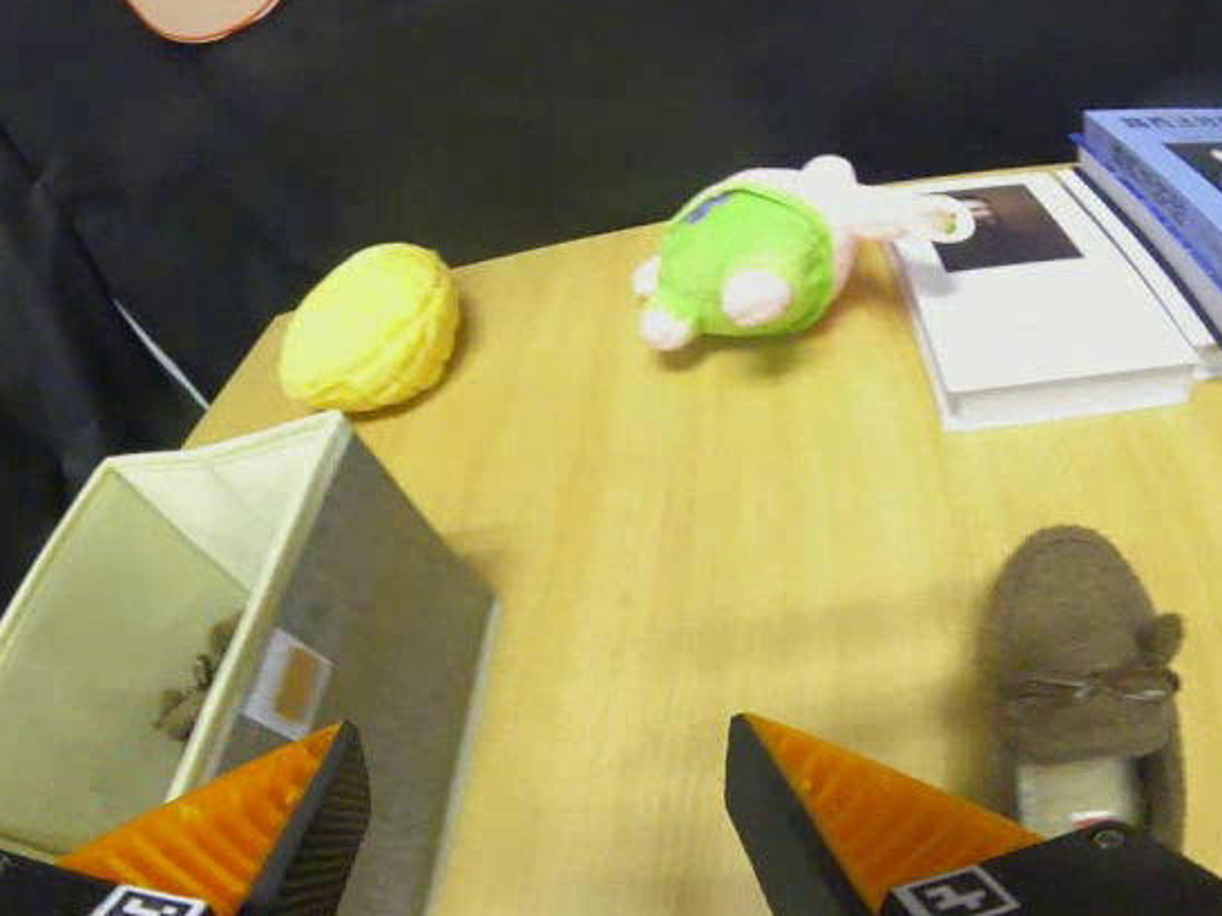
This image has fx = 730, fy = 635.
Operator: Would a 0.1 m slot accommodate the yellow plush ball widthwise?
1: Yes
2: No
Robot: 2
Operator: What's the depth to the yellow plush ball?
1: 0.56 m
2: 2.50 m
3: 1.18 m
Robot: 1
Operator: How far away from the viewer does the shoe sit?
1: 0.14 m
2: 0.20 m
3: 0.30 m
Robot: 2
